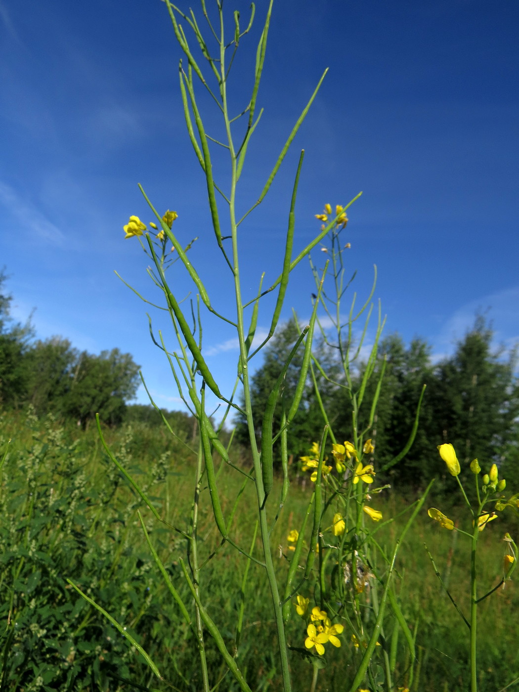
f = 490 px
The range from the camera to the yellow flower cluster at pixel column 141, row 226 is 322 millimeters.
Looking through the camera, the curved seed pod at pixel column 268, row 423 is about 158 millimeters away.
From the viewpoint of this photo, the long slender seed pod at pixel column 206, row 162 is 188 millimeters away.
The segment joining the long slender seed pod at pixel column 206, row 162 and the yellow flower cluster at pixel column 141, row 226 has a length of 145 millimeters.
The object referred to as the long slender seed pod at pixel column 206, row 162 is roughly 68 millimeters long.
